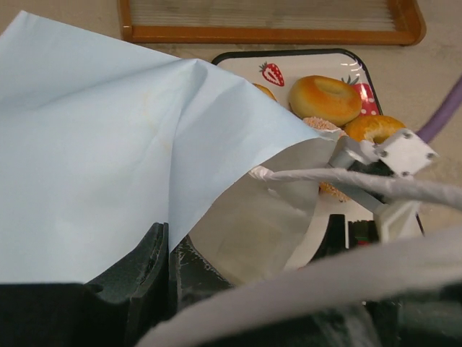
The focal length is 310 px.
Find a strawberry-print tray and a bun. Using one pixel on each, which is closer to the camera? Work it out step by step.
Strawberry-print tray: pixel (272, 69), depth ≈ 45.7 cm
Bun: pixel (323, 97), depth ≈ 40.2 cm
Depths: 40.2 < 45.7
Closer: bun
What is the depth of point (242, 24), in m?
0.471
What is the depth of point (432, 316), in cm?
17.0
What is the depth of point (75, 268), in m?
0.232
